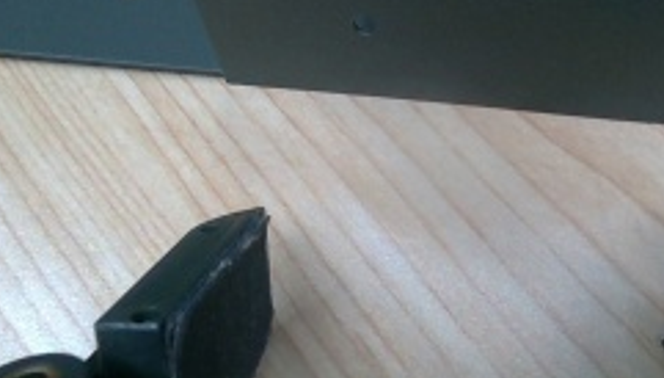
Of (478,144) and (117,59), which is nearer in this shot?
(478,144)

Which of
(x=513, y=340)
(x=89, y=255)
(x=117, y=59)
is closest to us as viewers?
(x=513, y=340)

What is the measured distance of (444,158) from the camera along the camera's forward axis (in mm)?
120

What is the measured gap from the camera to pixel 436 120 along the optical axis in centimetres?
12.5

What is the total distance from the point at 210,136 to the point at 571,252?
3.02 inches

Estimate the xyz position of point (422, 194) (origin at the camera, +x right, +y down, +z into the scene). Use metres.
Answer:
(0.018, 0.001, 0.116)

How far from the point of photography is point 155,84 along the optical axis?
0.459ft

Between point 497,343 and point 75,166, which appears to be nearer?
point 497,343

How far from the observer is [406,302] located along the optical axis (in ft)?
0.345

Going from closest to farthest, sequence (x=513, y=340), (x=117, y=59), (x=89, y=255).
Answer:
(x=513, y=340), (x=89, y=255), (x=117, y=59)

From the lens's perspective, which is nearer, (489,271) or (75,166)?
(489,271)

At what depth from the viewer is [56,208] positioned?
0.411ft

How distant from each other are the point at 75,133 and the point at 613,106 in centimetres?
11.2

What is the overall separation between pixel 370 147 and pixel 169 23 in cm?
5.9

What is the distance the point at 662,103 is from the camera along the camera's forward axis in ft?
0.371

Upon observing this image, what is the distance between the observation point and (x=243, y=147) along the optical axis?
128mm

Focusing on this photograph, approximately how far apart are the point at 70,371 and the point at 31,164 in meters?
0.083

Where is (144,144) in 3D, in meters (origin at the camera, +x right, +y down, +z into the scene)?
(-0.038, -0.009, 0.131)

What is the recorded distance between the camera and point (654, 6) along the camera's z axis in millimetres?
96

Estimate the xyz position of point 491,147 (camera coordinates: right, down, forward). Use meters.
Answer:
(0.033, -0.008, 0.120)

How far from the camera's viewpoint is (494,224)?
4.37 inches

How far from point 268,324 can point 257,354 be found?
0.012 m

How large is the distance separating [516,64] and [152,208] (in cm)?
7.6
